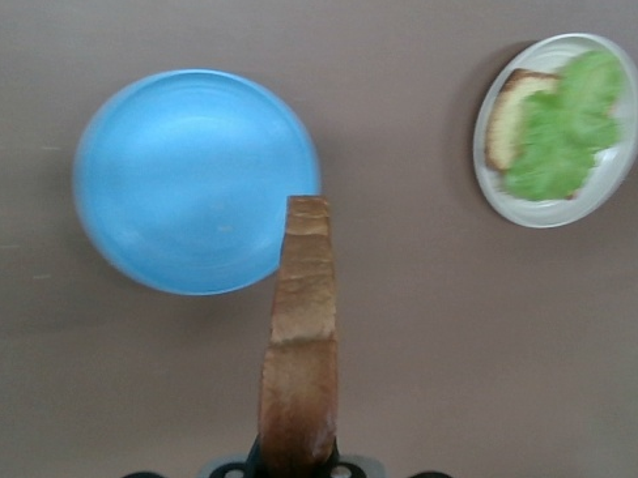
estimated depth of point (386,11): 46 centimeters
distance camera to the beige plate at (523,205): 54 centimeters
depth reading for point (24,3): 39 centimeters
point (485,321) camera range: 60 centimeters
point (135,88) depth value: 40 centimeters
est. distance the beige plate at (523,205) to point (386,11): 25 centimeters
distance from camera to point (237,50): 44 centimeters
point (266,257) camera depth: 49 centimeters
